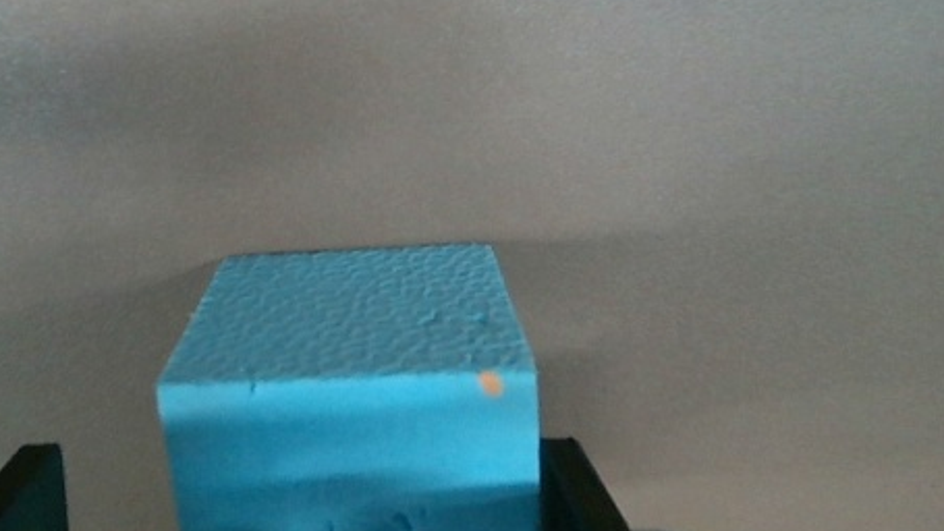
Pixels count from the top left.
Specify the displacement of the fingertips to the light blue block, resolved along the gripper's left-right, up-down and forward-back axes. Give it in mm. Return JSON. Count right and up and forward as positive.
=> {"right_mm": 9, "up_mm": 29, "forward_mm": -40}
